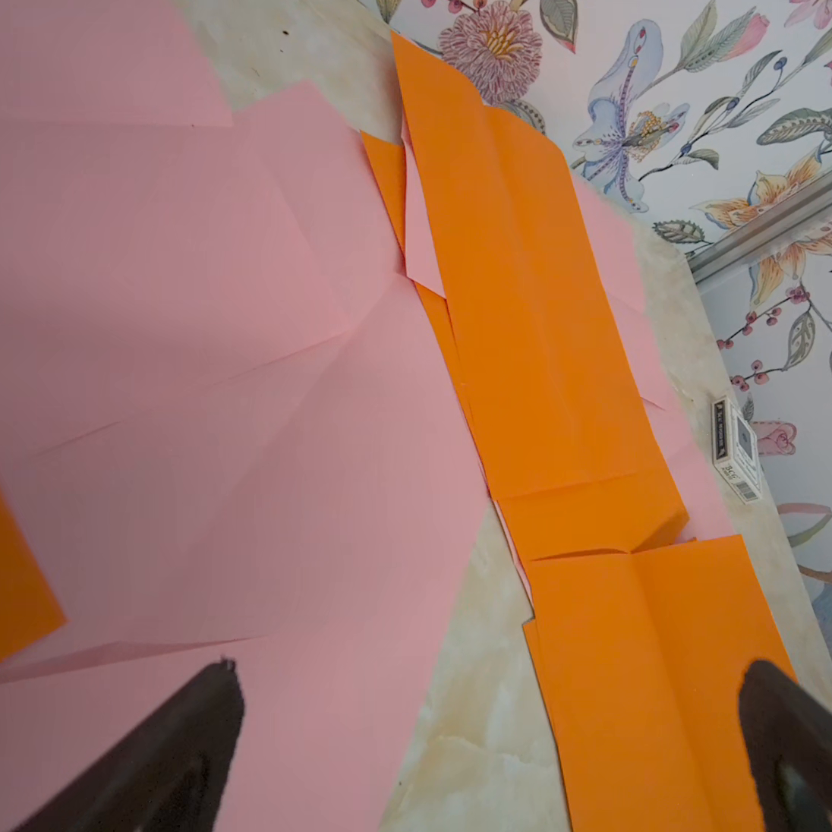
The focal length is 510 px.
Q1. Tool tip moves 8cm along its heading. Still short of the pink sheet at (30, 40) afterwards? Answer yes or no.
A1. yes

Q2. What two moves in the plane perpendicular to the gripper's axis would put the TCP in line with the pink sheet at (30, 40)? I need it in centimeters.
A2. left: 16.8 and up: 11.5

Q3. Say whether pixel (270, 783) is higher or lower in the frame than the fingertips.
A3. lower

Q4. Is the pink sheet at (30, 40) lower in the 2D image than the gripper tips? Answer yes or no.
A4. no

